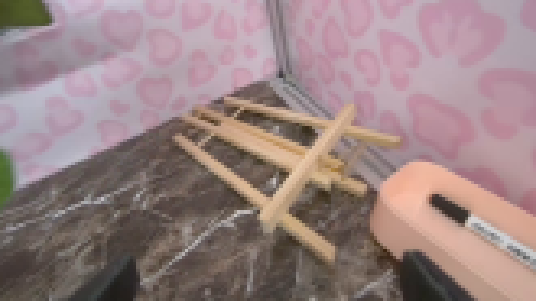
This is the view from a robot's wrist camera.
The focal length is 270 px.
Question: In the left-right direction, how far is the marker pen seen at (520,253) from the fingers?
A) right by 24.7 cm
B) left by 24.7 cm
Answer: A)

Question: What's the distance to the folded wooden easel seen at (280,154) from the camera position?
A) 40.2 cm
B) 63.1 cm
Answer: A)

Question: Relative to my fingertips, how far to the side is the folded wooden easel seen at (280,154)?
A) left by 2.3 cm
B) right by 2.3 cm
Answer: B)

